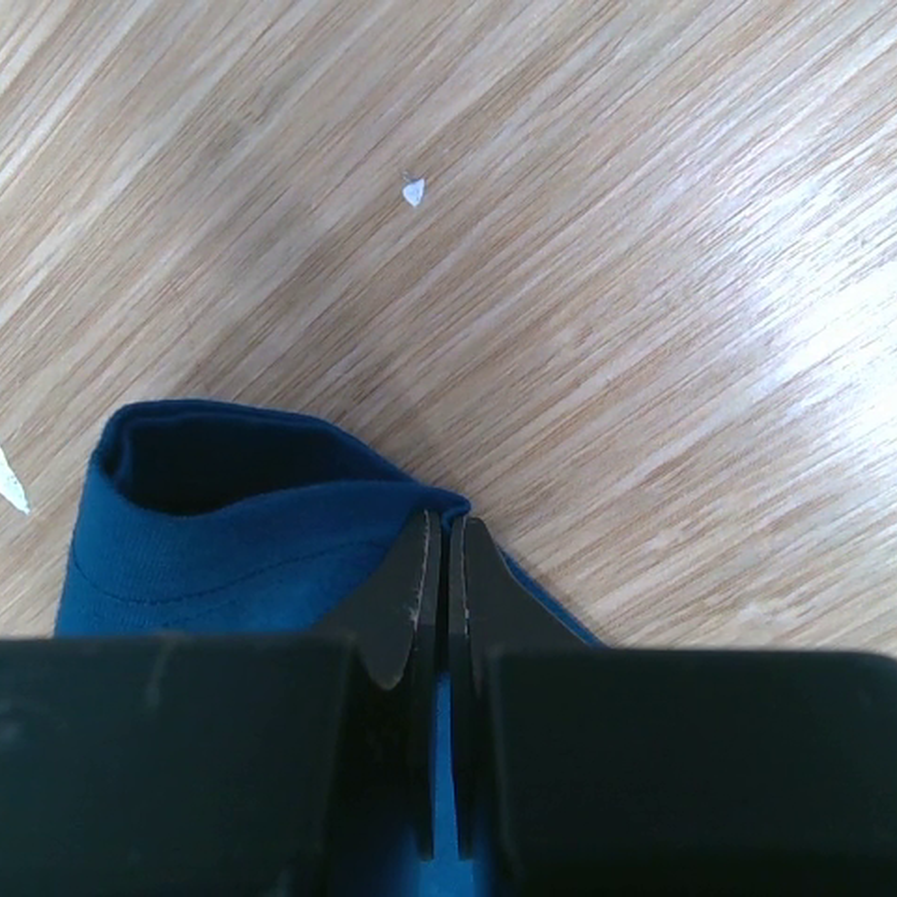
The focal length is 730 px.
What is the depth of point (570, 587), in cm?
15.5
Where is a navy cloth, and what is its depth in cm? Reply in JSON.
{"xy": [230, 518], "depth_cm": 14.9}
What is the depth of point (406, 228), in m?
0.14
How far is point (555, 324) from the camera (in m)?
0.14
